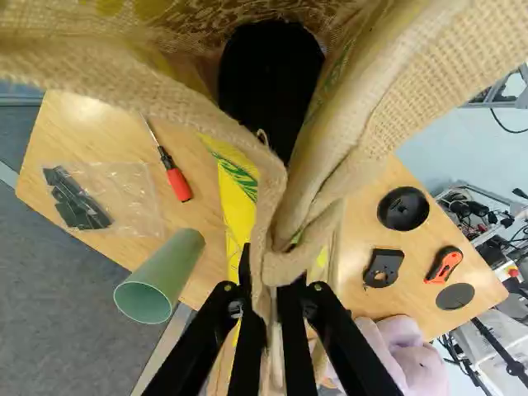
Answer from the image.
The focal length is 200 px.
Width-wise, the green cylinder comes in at 3 inches.
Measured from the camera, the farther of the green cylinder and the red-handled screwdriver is the red-handled screwdriver.
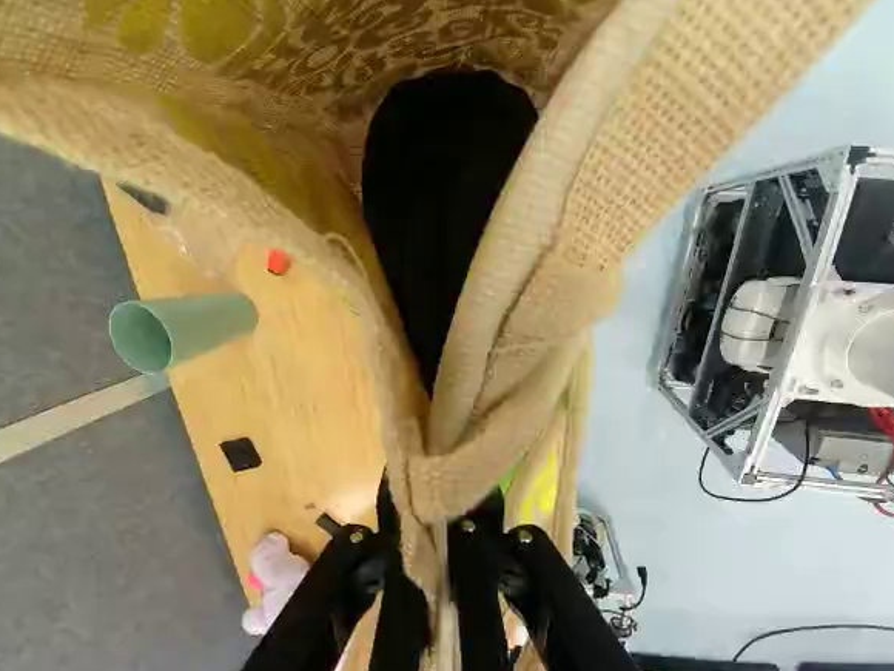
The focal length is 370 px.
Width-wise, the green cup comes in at 3 inches.
